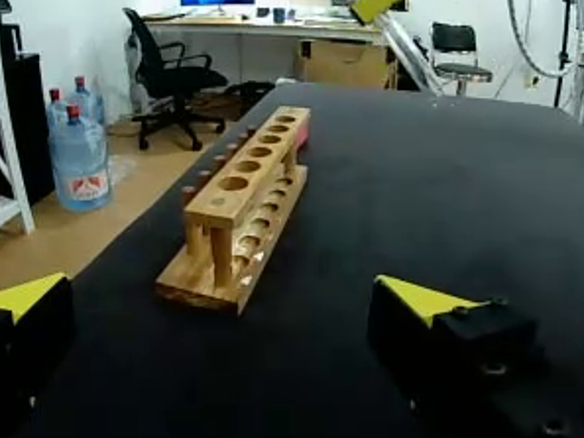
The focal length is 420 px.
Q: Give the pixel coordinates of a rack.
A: (244, 203)
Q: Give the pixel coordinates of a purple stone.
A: purple stone not visible
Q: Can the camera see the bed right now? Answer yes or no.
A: no
